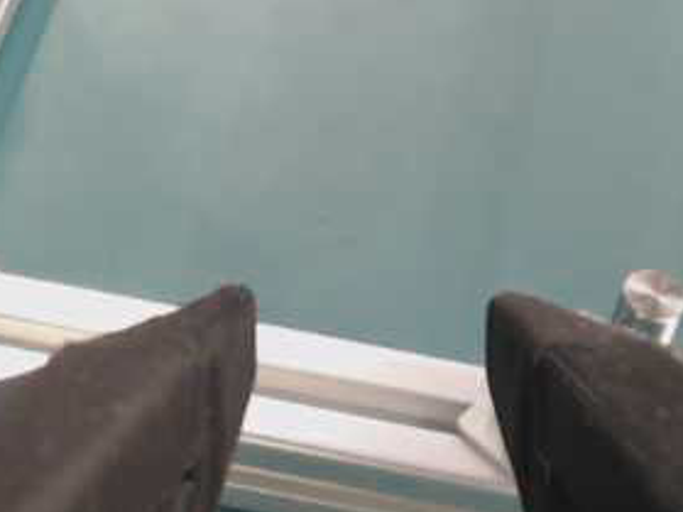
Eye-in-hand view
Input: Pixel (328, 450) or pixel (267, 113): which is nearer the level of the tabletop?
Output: pixel (267, 113)
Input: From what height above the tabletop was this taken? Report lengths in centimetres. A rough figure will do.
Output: 31 cm
